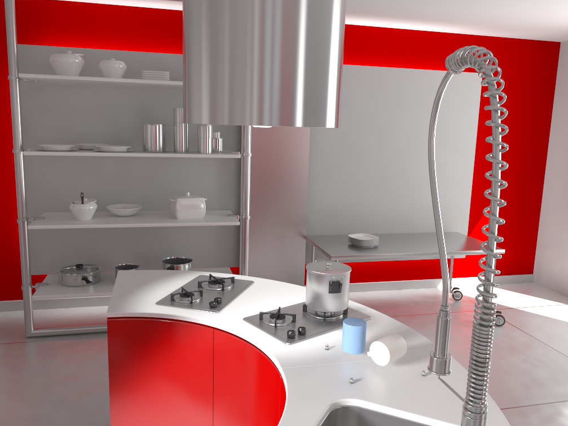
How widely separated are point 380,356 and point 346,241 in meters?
2.72

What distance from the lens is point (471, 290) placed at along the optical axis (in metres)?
5.24

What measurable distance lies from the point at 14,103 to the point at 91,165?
727 mm

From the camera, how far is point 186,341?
2.04 metres

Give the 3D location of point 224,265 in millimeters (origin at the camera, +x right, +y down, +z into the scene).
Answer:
(-528, 470, 4417)

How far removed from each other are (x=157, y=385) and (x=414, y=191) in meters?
3.31

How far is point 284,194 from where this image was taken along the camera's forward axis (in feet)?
14.3

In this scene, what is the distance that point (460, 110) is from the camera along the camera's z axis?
15.4 feet

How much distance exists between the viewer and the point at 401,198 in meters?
4.72

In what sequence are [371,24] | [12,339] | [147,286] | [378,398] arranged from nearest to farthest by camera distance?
[378,398], [147,286], [12,339], [371,24]

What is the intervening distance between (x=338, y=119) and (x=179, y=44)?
279 cm

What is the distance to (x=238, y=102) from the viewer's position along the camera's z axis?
1746 millimetres

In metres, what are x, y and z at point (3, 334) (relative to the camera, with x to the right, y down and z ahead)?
(-2.17, 0.94, 3.84)

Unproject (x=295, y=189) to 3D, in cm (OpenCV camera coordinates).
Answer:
(10, -21, 438)

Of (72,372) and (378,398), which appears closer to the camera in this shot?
(378,398)

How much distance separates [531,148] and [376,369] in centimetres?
454

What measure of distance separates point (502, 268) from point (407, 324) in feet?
6.04

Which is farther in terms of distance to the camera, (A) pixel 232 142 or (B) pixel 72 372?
(A) pixel 232 142

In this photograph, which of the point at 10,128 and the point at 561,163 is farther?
the point at 561,163

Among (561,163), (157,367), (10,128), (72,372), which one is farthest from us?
(561,163)

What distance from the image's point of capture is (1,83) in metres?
4.01

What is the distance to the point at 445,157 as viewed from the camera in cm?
475

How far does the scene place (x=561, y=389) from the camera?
129 inches
